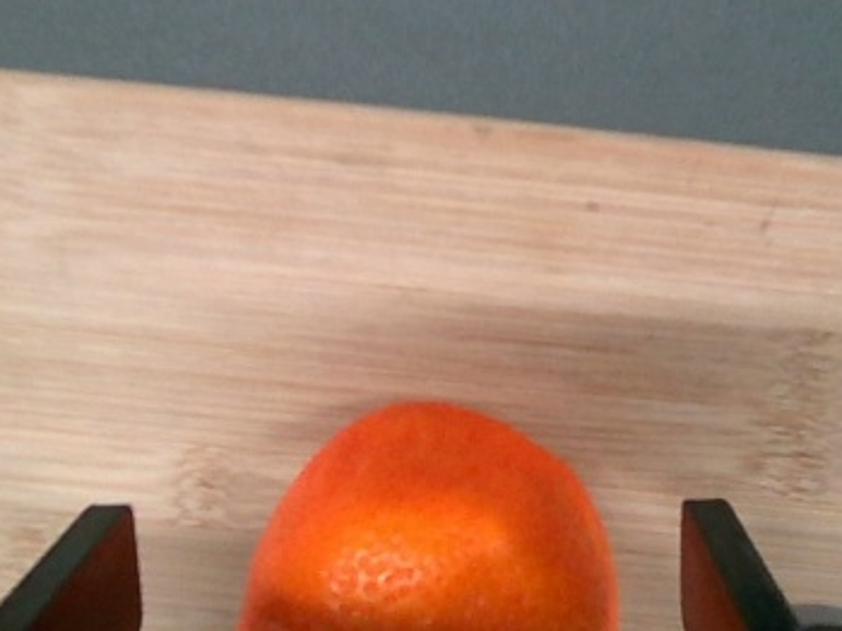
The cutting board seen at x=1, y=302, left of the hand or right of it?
I'd say left.
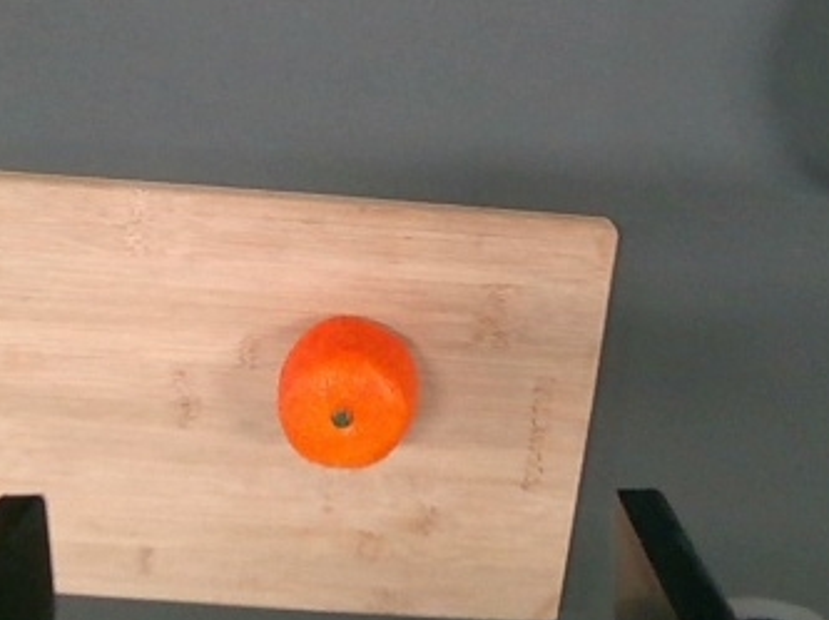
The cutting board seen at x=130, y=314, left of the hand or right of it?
I'd say left.
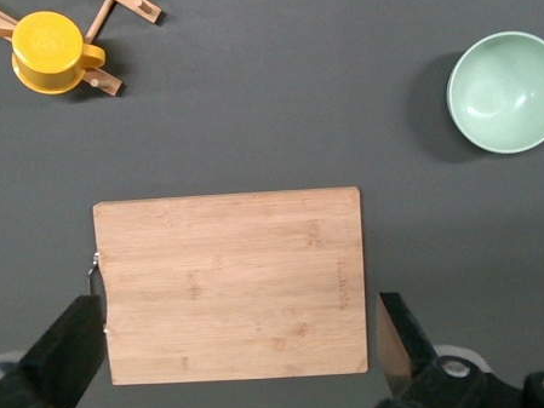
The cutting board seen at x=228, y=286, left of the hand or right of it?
I'd say left.
